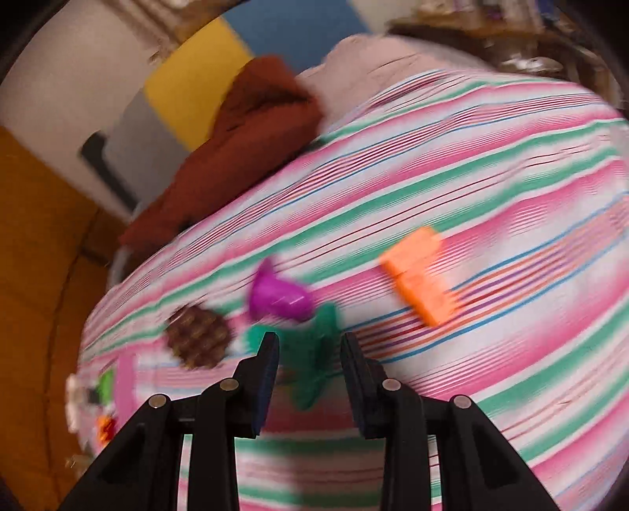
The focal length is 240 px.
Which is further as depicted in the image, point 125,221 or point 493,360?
point 125,221

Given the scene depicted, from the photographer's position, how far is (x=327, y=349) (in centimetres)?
17.1

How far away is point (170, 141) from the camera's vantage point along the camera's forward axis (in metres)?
0.693

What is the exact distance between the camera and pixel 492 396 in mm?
100

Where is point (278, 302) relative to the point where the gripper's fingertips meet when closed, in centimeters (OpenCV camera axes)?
(-2.4, -1.6, 5.0)

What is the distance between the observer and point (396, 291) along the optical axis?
165mm

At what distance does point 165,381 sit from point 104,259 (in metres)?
1.276

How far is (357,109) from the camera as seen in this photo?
28.4cm

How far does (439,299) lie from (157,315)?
0.360 m

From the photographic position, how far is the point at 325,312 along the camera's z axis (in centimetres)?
18.4

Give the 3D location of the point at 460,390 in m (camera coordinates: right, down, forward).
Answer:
(0.092, 0.070, 0.113)

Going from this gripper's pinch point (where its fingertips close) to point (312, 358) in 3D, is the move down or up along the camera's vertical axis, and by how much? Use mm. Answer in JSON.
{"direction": "down", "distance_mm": 25}

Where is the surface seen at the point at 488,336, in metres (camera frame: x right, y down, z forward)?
(0.113, 0.039, 0.118)

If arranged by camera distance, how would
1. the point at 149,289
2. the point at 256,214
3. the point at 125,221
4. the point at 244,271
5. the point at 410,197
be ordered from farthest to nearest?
the point at 125,221 → the point at 149,289 → the point at 256,214 → the point at 244,271 → the point at 410,197

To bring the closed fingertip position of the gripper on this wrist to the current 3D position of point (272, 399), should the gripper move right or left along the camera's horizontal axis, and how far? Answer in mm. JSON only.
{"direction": "left", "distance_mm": 30}

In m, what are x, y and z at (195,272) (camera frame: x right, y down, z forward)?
(-0.151, -0.003, 0.297)

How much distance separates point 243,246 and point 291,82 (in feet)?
0.753

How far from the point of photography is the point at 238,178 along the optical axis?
0.293m

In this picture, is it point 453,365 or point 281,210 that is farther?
point 281,210

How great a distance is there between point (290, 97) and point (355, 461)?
0.381 m

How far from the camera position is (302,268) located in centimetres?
21.5

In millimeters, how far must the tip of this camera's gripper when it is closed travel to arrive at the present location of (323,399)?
58

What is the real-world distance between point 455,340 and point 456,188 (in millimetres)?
127

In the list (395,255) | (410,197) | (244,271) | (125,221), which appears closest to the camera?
(395,255)

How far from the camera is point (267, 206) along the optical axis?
278mm

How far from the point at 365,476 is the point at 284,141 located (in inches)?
12.84

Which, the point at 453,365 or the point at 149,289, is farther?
the point at 149,289
